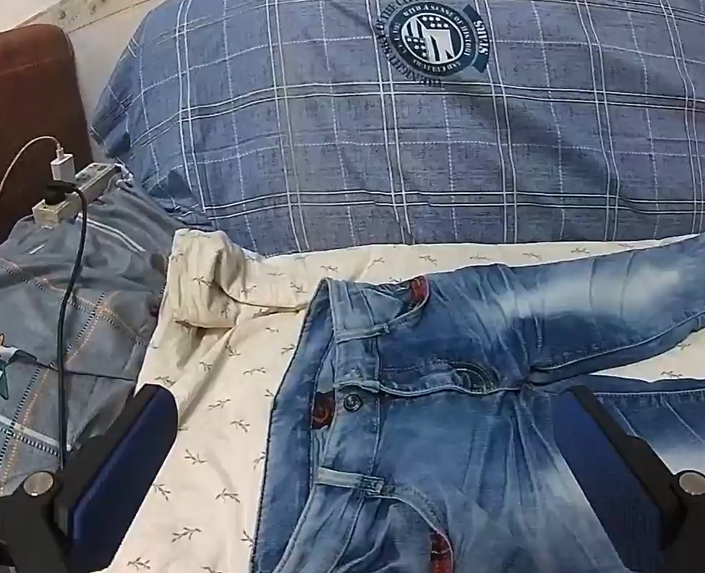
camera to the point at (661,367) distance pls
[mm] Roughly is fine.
364
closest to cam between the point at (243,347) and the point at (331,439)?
point at (331,439)
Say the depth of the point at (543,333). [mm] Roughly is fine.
382
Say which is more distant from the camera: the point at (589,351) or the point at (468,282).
point at (468,282)
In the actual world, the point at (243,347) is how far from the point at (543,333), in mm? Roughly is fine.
325
